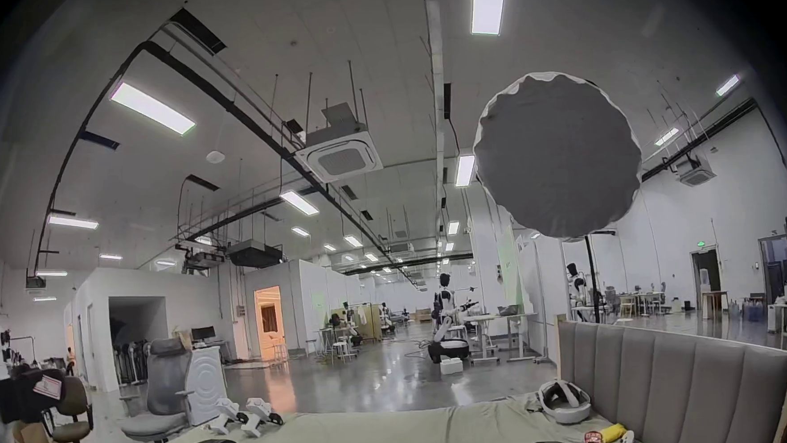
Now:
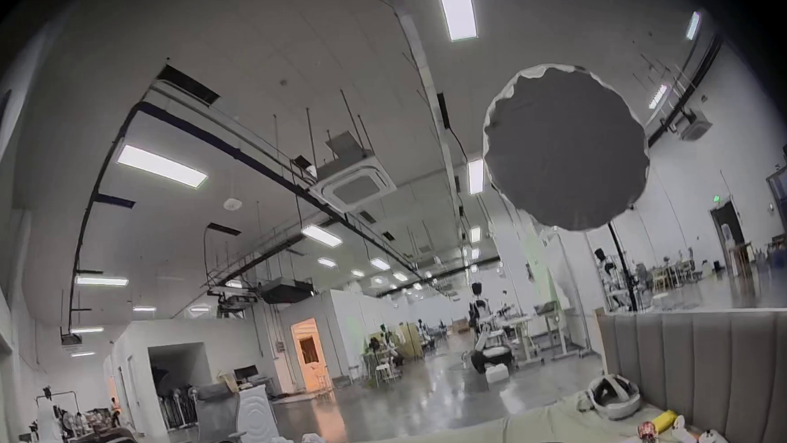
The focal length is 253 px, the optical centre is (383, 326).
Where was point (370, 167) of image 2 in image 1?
[360, 142]
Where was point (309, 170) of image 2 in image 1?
[300, 135]
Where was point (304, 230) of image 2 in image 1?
[283, 194]
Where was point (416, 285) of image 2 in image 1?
[386, 268]
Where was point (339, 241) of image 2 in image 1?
[316, 211]
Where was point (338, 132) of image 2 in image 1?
[336, 101]
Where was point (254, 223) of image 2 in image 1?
[234, 180]
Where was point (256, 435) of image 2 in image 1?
[204, 397]
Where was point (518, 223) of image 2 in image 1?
[498, 224]
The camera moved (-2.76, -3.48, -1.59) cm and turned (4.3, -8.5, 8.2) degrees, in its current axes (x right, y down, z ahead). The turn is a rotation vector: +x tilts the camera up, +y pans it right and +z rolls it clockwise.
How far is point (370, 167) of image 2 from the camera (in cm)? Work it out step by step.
In image 1: (360, 142)
Lens distortion: too large to triangulate
Depth by eye ≈ 302.9 cm
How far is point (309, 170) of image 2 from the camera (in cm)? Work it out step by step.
In image 1: (300, 135)
Lens distortion: too large to triangulate
Depth by eye ≈ 501.7 cm
